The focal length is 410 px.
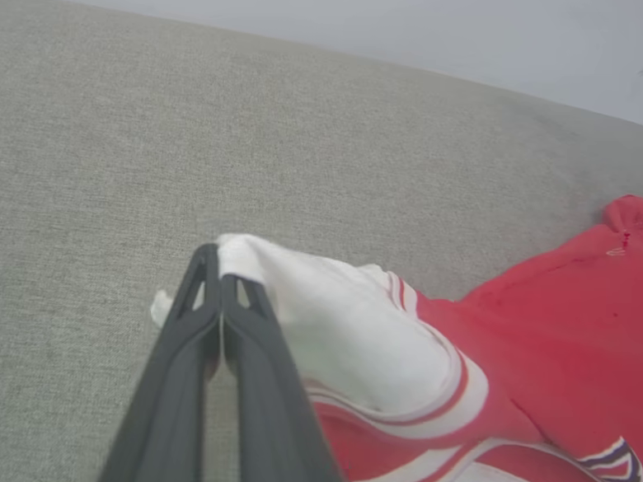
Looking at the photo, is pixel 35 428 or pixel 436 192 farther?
pixel 436 192

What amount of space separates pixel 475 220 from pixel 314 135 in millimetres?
134

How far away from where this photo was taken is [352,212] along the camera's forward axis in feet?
0.935

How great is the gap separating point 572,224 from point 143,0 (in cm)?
59.3

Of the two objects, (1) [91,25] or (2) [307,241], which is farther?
(1) [91,25]

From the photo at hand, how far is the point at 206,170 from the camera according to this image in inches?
10.40

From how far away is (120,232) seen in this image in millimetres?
214

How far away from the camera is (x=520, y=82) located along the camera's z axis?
30.06 inches

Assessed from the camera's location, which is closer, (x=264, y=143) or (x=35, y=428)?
(x=35, y=428)

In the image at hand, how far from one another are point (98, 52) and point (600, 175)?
47.9 centimetres

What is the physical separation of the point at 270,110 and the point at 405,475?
26.4 centimetres

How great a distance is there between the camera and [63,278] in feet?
0.615

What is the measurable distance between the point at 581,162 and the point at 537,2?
367 millimetres

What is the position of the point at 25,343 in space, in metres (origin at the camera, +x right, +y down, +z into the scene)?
(-0.135, 0.048, 0.165)

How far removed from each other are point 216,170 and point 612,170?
39.7 centimetres

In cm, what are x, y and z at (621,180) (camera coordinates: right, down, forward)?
(28.6, -5.9, 44.2)

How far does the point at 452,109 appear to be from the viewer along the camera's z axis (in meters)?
0.430

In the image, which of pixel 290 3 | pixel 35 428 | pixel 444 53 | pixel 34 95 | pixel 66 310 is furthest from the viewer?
pixel 444 53

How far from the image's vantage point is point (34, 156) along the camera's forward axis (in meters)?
0.223

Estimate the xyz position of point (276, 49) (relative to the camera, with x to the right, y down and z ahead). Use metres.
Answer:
(-0.046, -0.201, 0.416)

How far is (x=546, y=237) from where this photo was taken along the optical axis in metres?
0.337

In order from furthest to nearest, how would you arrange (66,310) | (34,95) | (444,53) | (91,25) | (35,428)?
1. (444,53)
2. (91,25)
3. (34,95)
4. (66,310)
5. (35,428)

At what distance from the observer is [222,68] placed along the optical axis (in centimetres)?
35.5
